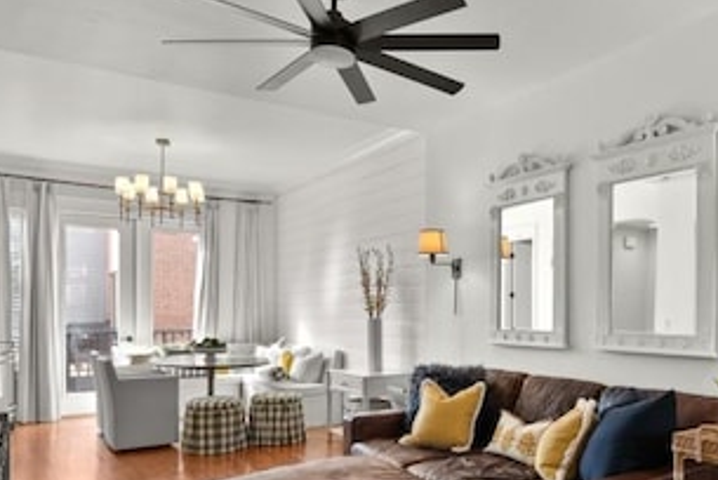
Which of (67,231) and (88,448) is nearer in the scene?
(88,448)

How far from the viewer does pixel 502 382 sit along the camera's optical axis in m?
4.14

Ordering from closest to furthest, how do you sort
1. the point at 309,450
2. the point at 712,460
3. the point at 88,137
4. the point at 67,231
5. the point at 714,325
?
the point at 712,460, the point at 714,325, the point at 309,450, the point at 88,137, the point at 67,231

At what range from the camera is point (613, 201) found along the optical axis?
3807mm

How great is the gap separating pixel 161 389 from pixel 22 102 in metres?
2.57

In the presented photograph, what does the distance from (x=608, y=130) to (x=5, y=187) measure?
6.84 meters

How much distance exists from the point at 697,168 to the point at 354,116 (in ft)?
9.87

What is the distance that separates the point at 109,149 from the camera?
7596 millimetres

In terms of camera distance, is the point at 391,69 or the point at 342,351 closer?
the point at 391,69

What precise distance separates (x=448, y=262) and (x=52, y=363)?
16.7 feet

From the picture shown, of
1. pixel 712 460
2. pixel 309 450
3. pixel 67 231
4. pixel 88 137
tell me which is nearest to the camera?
pixel 712 460

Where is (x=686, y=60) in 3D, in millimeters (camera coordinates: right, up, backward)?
(1795, 988, -3448)

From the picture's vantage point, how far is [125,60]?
4593mm

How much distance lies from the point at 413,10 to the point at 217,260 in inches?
271

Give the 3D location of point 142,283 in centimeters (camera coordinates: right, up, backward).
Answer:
(-255, -60, -880)

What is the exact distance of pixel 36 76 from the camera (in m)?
5.47

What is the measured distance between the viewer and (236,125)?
648 cm

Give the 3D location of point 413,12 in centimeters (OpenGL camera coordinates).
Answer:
(25, 90, -278)

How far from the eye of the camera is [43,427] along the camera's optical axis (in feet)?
25.5

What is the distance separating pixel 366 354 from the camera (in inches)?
271

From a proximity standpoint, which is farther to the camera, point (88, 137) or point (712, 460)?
point (88, 137)

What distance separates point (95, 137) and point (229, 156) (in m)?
1.24

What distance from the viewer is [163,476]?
5.22 metres
